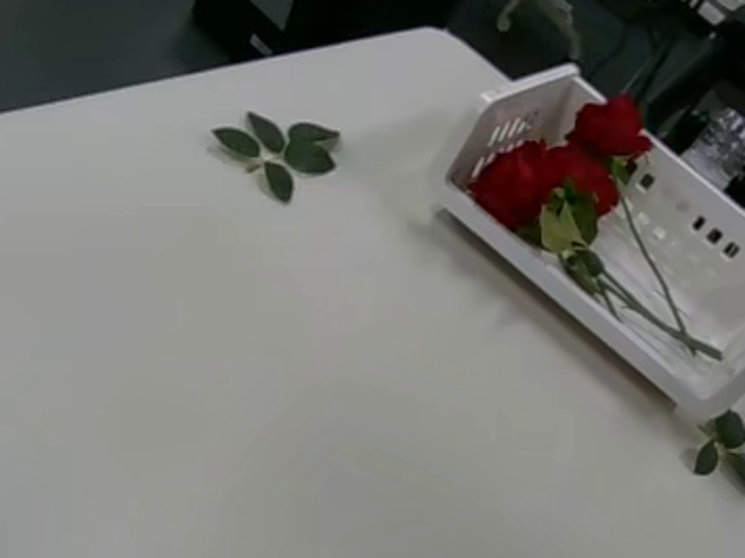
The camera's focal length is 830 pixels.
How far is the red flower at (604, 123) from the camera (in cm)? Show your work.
Physical span ≈ 5.9 cm
Endpoints: (598, 104), (614, 156)
Apparent span = √((614 - 598)² + (156 - 104)²) = 54 px
Depth = focal length · physical span / apparent span = 830 · 5.9 / 54 = 90.7 cm
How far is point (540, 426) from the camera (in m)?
0.680
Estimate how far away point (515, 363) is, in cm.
72.2
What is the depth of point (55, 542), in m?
0.425
